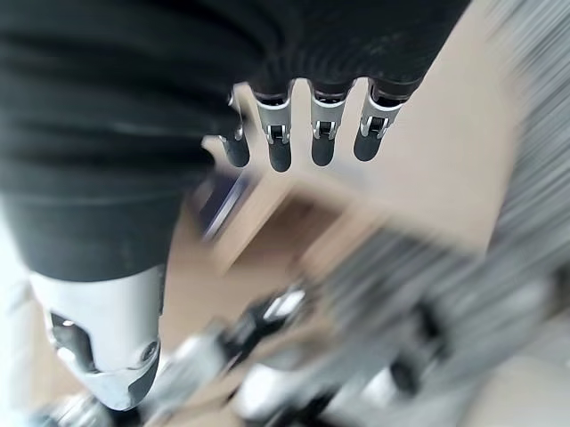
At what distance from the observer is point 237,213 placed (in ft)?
2.380

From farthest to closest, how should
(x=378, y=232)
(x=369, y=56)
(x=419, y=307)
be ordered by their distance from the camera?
(x=378, y=232), (x=419, y=307), (x=369, y=56)

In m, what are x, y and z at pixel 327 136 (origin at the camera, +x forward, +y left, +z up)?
(0.177, -0.035, 0.057)

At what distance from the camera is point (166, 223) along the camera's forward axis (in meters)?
0.074

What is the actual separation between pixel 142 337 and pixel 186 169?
8.0 cm

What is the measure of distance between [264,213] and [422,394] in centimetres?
64.1

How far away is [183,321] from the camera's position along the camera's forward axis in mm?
628

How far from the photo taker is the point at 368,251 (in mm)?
894

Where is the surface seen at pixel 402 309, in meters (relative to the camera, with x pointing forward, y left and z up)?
(0.807, -0.376, -0.237)

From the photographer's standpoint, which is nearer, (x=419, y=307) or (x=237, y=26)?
(x=237, y=26)

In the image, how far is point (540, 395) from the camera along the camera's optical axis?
589 millimetres

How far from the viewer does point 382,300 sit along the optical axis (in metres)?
0.847

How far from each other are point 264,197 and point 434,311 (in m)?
0.547

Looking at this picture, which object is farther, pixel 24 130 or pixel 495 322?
pixel 495 322

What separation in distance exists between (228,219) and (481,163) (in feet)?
2.128

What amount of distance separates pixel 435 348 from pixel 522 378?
0.177m

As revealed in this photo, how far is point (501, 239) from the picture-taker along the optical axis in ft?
2.217

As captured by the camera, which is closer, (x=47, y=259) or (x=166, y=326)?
(x=47, y=259)

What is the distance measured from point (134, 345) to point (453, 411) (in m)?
0.876

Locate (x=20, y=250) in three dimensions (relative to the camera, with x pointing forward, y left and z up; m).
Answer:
(0.059, 0.052, -0.005)

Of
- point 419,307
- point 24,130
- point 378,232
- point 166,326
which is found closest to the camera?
point 24,130

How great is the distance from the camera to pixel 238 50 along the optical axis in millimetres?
58

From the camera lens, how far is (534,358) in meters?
0.604
